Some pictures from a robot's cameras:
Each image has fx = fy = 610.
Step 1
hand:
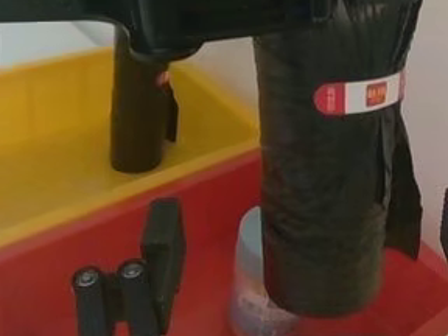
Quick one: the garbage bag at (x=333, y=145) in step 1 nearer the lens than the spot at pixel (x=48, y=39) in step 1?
yes
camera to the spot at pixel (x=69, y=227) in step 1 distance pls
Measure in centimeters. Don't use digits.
thirty-six centimetres
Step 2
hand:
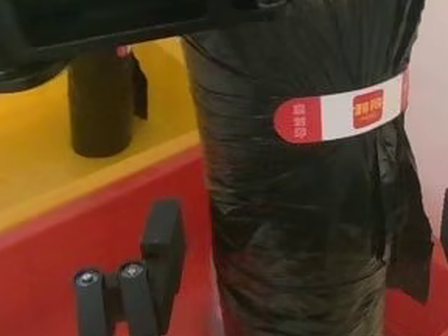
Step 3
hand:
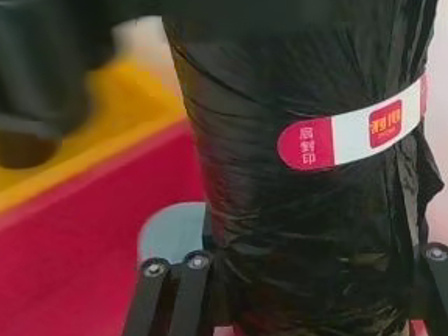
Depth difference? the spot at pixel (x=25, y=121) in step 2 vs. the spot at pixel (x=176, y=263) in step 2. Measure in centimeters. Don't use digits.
thirty centimetres
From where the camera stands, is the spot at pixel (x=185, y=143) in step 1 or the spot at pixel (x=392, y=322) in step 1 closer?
the spot at pixel (x=392, y=322) in step 1
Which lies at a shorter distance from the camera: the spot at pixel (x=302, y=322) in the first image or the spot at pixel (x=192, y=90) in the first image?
the spot at pixel (x=302, y=322) in the first image
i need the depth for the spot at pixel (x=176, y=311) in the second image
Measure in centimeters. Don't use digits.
thirty-five centimetres
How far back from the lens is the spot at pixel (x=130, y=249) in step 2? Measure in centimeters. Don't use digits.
thirty-five centimetres
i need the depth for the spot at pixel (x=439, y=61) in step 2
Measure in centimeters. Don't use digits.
thirty-two centimetres
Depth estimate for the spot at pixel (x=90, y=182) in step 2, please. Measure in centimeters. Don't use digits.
thirty-three centimetres
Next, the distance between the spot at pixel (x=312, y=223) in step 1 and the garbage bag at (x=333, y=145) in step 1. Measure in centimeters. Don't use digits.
three centimetres
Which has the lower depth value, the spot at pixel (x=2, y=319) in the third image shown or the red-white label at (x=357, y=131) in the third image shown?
the red-white label at (x=357, y=131) in the third image shown
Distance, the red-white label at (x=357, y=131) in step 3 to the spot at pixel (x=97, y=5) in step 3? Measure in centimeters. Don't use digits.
five centimetres
